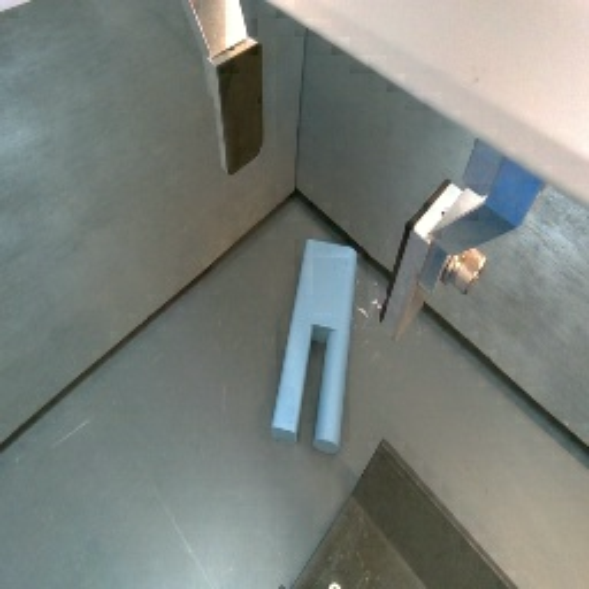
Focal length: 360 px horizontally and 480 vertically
Q1. What distance separates the point at (279,95) from the point at (528,100), in centimeters? A rough figure will do.
A1. about 37 centimeters

Q2. Measure the point at (325,113) to the point at (187,258), straight line. Measure in centimeters. A rough figure will do.
A2. about 19 centimeters

Q3. is the point at (528,100) behind the point at (325,113) depth-wise
(yes/no)
A3. no

Q4. how much further is the point at (279,95) than the point at (176,424) from the cam
Measure in centimeters. A rough figure will do.
A4. about 10 centimeters

